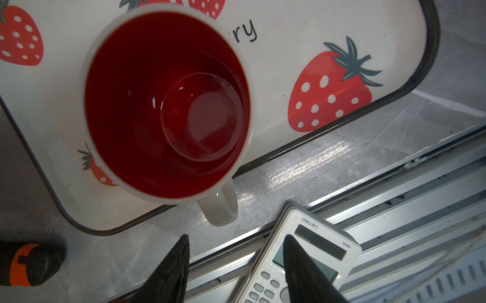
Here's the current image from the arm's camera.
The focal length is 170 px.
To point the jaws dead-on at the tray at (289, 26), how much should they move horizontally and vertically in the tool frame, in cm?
Right: 4.8 centimeters / up: 11.0 centimeters.
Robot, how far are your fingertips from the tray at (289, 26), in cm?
~16.6 centimeters.
